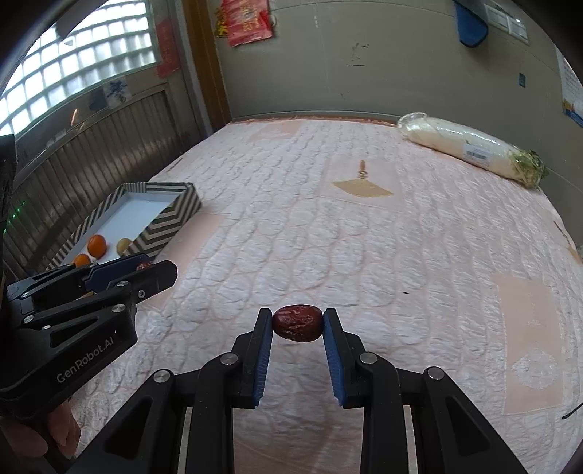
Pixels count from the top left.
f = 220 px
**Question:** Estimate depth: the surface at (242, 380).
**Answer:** About 69 mm

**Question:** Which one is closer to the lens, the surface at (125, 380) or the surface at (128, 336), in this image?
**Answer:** The surface at (128, 336)

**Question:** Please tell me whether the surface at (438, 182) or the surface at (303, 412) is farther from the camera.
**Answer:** The surface at (438, 182)

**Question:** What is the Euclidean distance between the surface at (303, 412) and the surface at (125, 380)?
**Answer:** About 150 mm

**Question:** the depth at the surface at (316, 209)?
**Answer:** About 242 mm

